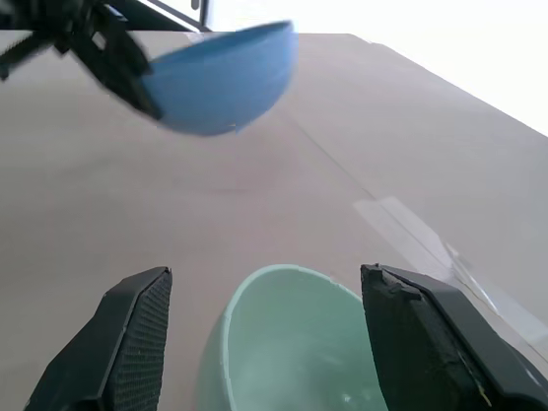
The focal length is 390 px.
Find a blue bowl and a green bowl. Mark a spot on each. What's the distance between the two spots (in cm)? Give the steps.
Blue bowl: pixel (212, 86), depth ≈ 23.2 cm
Green bowl: pixel (291, 401), depth ≈ 20.0 cm
Offset in the image plane ≈ 18.0 cm
Depth offset = 23.2 - 20.0 = 3.2 cm
Distance = √(offset in the image plane² + depth offset²) = √(18.0² + 3.2²) = 18.3 cm
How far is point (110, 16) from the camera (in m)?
0.24
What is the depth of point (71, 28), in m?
0.24
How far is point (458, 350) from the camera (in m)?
0.06
